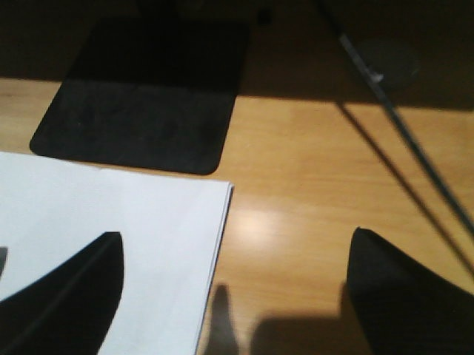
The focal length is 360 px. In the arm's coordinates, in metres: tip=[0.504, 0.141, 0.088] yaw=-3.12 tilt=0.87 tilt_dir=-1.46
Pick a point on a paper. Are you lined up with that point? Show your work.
Paper: pixel (58, 203)
Where the gripper would land if it went straight down: (253, 308)
Gap right in the picture ≈ -0.159 m
Gap up in the picture ≈ 0.082 m
Picture right, in the arm's axes = (cos(yaw), sin(yaw)) = (cos(-3.12), sin(-3.12)) = (-1.000, -0.022)
Picture up, in the arm's axes = (-sin(yaw), cos(yaw)) = (0.022, -1.000)
Move = gap right × picture right + gap up × picture up = -0.159 × (-1.000, -0.022) + 0.082 × (0.022, -1.000) = (0.161, -0.079) m
Goal = tip + move = (0.504, 0.141) + (0.161, -0.079) = (0.665, 0.062) m
Length of the move = √(0.161² + (-0.079)²) = 0.179 m
Lined up (within 0.02 m)? 0.179 ≥ 0.02, so no
